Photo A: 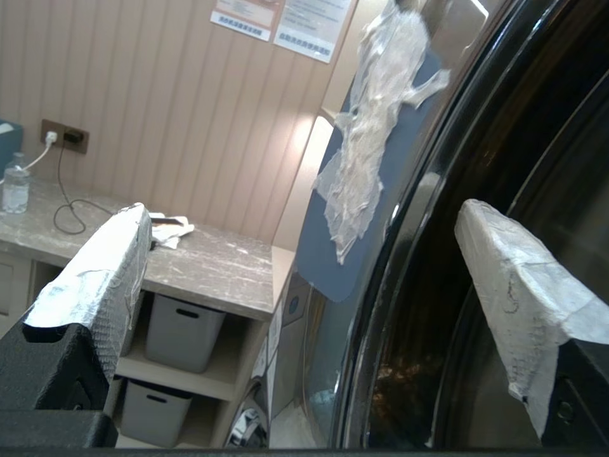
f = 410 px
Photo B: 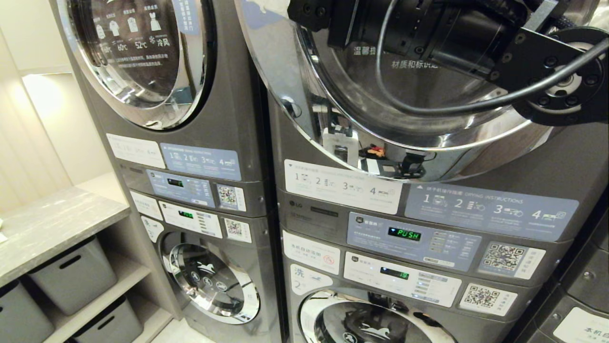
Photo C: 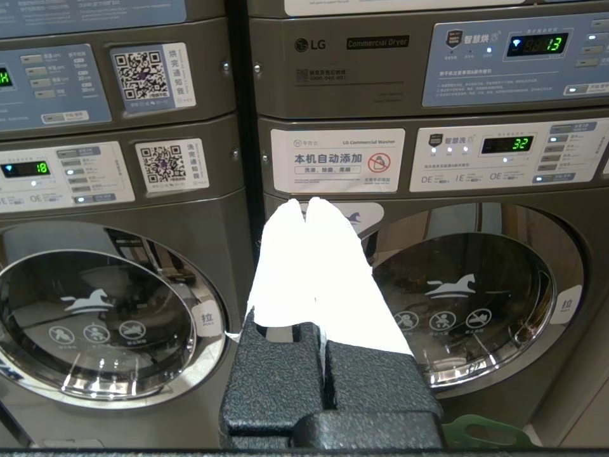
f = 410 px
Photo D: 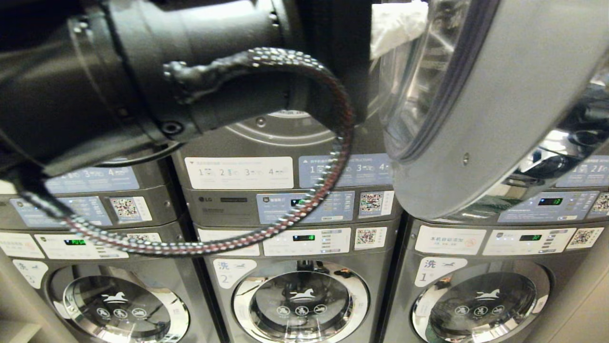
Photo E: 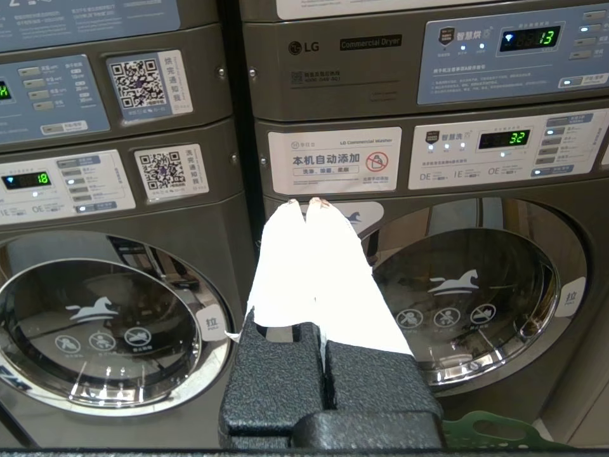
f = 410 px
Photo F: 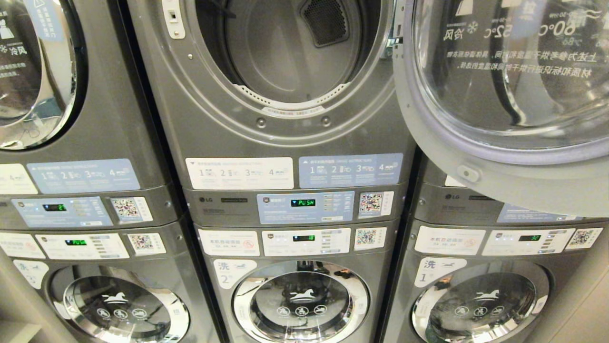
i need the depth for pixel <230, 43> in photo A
1.42 metres
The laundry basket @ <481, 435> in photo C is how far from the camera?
0.92 metres
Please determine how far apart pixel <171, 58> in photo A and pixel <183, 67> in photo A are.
0.05 metres
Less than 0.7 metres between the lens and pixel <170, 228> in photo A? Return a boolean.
false
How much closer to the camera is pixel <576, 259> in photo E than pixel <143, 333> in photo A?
0.73 metres
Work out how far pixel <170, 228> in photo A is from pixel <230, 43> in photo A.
0.69 metres
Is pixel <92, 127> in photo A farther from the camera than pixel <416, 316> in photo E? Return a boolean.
true
